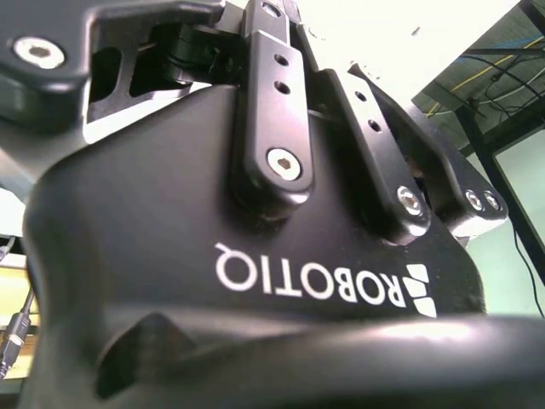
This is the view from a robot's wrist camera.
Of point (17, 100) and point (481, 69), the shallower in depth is point (17, 100).
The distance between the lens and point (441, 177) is 116 millimeters.
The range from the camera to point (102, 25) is 80 millimeters.
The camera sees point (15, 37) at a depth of 62 millimeters.
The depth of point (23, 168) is 70 millimeters.
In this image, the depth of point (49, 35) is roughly 68 millimeters.
